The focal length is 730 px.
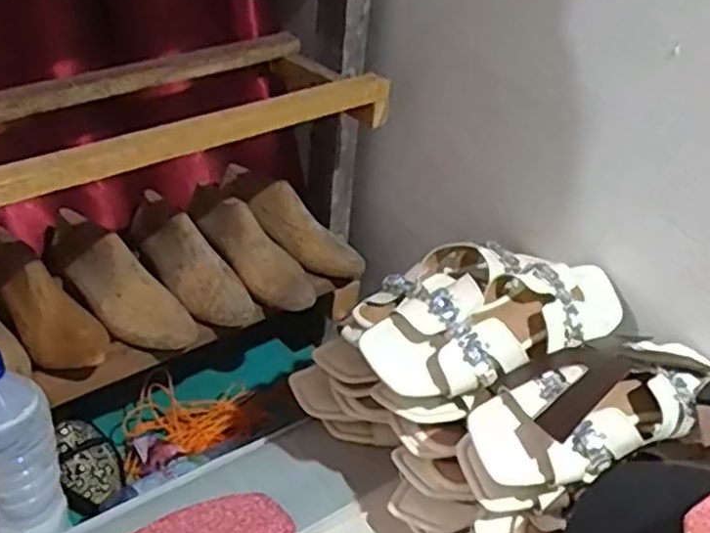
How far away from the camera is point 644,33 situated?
63.4 cm

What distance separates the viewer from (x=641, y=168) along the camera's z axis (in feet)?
2.199

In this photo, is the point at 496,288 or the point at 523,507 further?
the point at 496,288

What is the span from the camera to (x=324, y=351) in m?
0.727

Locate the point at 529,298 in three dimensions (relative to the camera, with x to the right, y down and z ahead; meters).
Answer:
(0.161, 0.030, 0.679)

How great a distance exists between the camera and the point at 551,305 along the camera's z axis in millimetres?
661

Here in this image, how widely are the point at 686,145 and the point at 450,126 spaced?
349 mm

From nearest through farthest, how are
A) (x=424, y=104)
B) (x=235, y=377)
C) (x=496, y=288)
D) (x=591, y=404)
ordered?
(x=591, y=404) → (x=496, y=288) → (x=424, y=104) → (x=235, y=377)

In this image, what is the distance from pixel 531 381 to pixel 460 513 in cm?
13.5

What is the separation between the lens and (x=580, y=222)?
0.747 metres

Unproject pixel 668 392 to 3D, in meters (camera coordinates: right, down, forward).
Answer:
(0.256, 0.103, 0.599)

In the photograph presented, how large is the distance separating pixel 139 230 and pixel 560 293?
58.2 centimetres

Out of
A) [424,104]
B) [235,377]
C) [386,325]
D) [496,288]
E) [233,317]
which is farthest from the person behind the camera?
[235,377]

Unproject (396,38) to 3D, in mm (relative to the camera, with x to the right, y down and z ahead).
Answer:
(49, -271, 882)

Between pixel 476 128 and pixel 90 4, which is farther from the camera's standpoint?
pixel 90 4

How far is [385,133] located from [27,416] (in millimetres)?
560

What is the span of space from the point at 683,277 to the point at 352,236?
477 mm

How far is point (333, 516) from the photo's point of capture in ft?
2.285

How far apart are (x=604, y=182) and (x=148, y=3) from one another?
0.833 m

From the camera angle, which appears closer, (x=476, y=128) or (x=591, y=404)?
(x=591, y=404)

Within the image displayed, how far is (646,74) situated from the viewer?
2.107 ft

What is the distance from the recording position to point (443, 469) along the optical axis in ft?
2.065

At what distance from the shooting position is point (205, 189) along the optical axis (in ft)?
3.238
